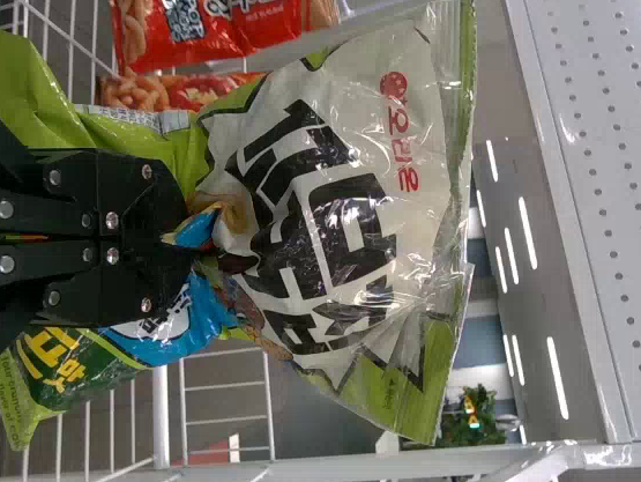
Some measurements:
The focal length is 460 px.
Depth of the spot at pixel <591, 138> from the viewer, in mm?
339mm
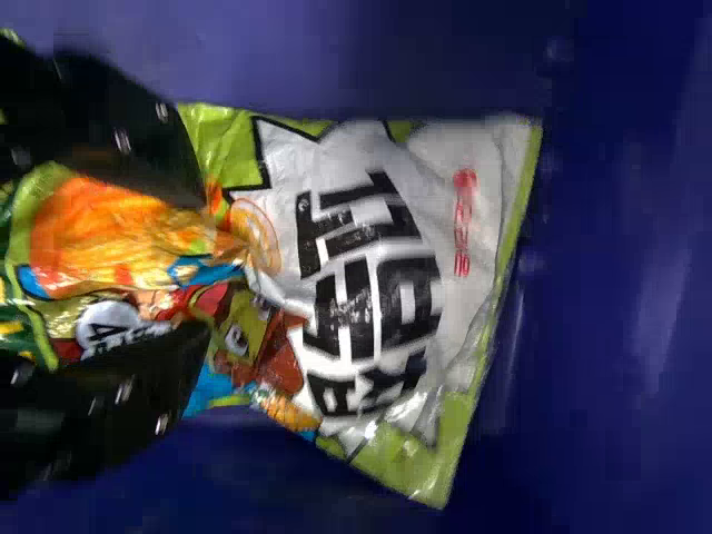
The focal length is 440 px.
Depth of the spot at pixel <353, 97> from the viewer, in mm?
201mm
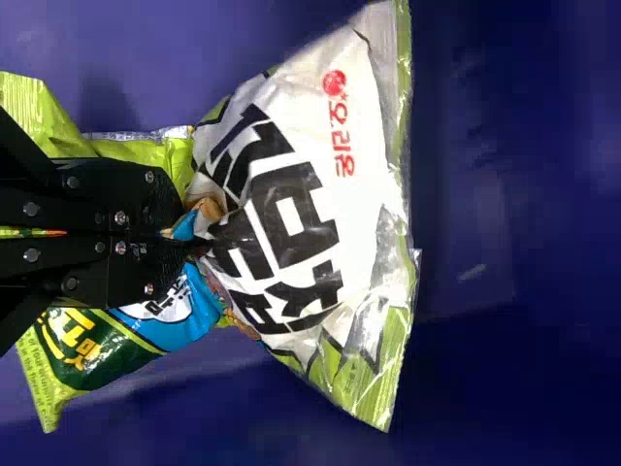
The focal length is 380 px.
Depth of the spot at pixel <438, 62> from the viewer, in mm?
205mm
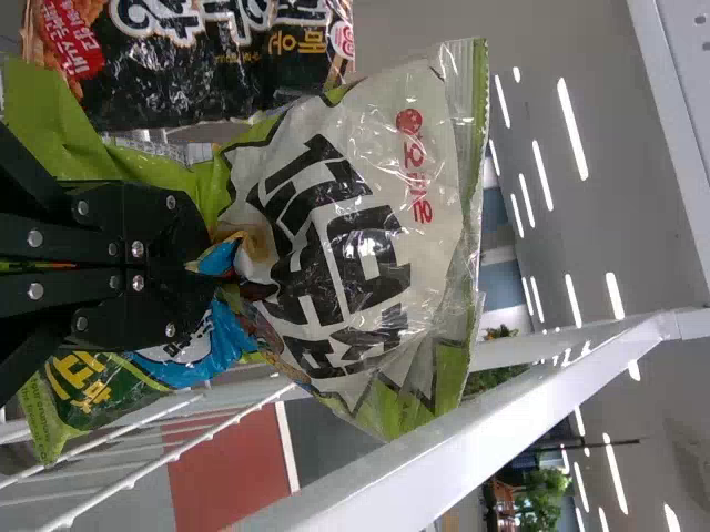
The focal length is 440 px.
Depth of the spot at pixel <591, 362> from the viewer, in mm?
167mm
